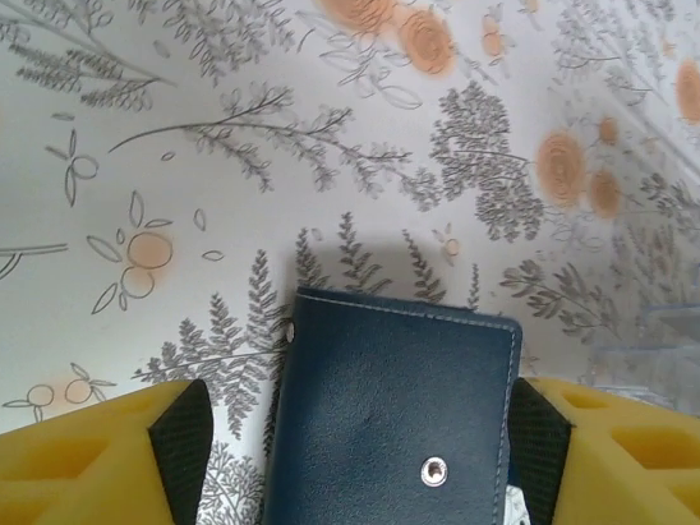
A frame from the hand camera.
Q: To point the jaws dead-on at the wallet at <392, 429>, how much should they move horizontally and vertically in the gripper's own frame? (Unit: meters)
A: Right by 0.012m; down by 0.058m.
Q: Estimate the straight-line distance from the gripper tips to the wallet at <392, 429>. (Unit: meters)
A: About 0.074m.
